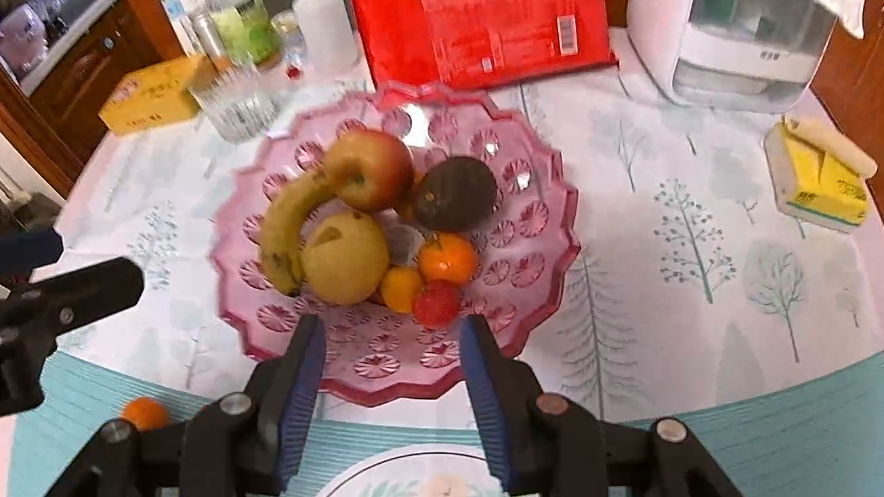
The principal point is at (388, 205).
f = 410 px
Could you estimate the x, y, z coordinates of the small red apple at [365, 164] relative to the camera? I'd like them in cm, and the axes are x right, y down, z forward.
=> (-1.9, -3.7, 29.3)
